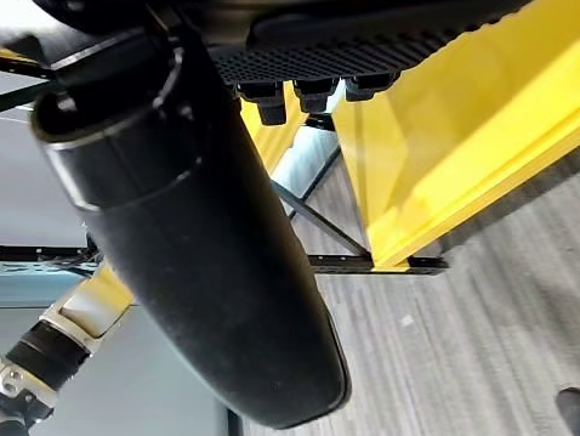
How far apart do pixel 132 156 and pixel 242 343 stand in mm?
41

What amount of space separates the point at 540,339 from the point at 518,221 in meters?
0.212

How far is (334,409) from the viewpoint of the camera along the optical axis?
9.1cm

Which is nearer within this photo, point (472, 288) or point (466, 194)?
point (466, 194)

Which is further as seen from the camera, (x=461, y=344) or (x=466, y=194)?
(x=461, y=344)

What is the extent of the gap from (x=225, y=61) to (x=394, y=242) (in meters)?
0.541

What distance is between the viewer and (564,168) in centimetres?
65.4

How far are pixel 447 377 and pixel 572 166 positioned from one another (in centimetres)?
49.6

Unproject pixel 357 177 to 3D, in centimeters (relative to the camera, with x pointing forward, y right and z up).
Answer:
(68.4, 12.5, 7.5)

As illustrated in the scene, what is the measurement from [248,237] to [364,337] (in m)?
1.123

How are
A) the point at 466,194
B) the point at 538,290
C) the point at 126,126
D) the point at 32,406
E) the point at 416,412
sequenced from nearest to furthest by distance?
the point at 126,126
the point at 32,406
the point at 466,194
the point at 538,290
the point at 416,412

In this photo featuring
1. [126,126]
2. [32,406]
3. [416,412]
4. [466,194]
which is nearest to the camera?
[126,126]

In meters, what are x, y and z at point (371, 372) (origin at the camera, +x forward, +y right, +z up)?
(1.063, 0.231, -0.437)

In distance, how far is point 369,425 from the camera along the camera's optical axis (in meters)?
1.054

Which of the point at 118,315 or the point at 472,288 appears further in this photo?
the point at 472,288

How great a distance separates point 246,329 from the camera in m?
0.070

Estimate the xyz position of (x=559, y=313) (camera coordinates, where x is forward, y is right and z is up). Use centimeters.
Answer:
(64.5, 45.8, -16.2)

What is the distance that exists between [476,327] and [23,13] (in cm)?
87.8

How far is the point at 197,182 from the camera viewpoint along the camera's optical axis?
2.16 inches

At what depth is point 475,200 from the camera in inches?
18.36

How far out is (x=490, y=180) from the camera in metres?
0.450

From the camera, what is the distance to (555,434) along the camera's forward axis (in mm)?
641

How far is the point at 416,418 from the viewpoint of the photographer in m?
0.899
